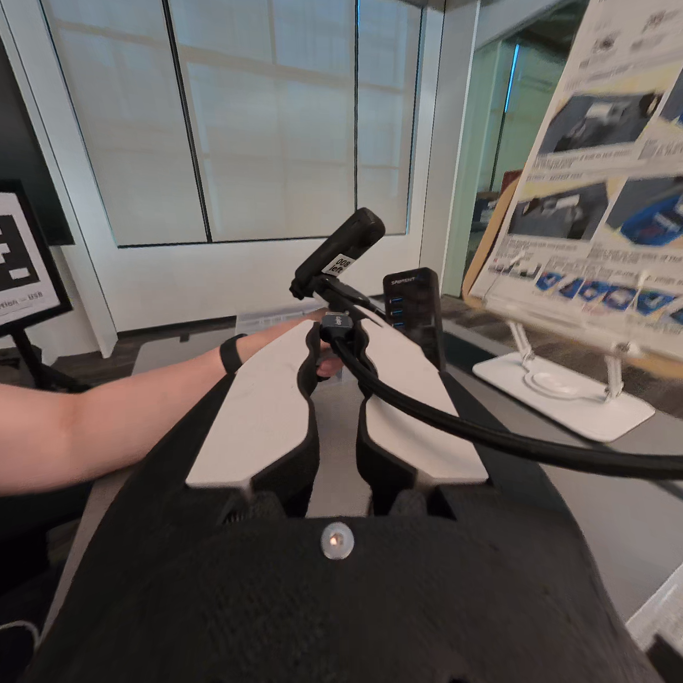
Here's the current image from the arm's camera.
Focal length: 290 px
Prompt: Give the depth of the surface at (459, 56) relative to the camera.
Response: 272.3 cm

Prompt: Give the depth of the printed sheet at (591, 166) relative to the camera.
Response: 38.9 cm

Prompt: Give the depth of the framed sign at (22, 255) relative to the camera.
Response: 66.2 cm

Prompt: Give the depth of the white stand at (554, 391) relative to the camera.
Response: 47.6 cm

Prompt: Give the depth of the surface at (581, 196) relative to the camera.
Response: 39.5 cm

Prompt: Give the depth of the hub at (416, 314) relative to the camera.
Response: 27.6 cm

